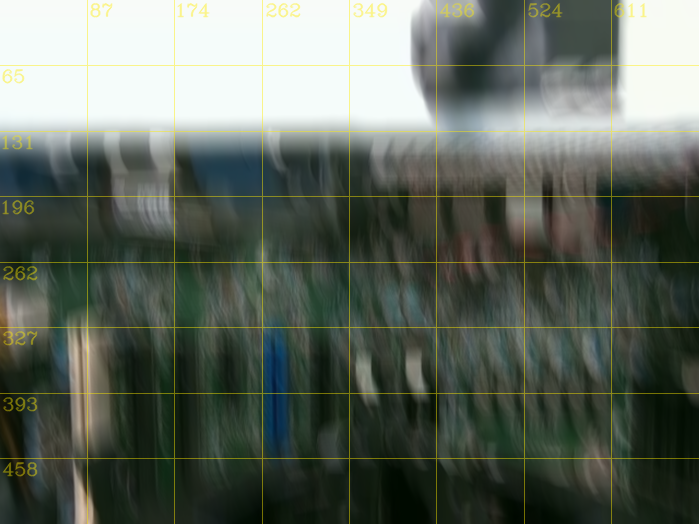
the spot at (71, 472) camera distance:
19.7 cm
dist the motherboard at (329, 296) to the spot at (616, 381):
13.5 cm
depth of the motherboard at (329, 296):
19.2 cm
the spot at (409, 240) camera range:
19.0 cm
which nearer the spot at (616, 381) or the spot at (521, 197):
The spot at (521, 197)
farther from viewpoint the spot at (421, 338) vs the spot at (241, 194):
The spot at (421, 338)
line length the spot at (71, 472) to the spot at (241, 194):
19.7 cm
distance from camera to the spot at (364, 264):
19.1 cm
